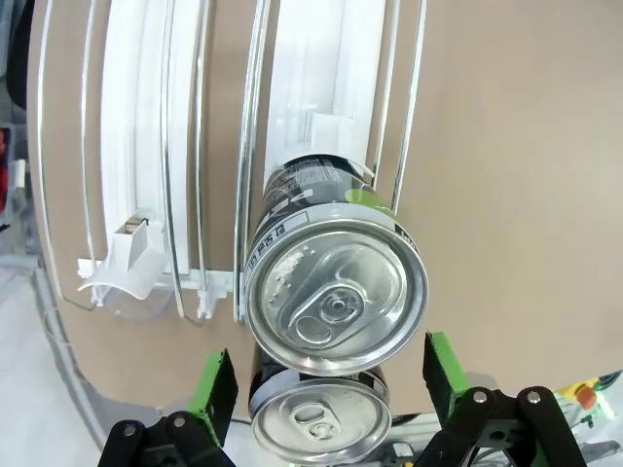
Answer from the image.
Is point <276, 288> further back in the scene than point <167, 130>? Reply YES or NO.

NO

Has point <103, 183> got more than 120mm of space between it and the camera? Reply YES or NO.

YES

What's the z-distance of point <307, 32> from the camera?

188mm

Measure the straight-line distance from point <167, 130> to point <307, 32>.

109mm

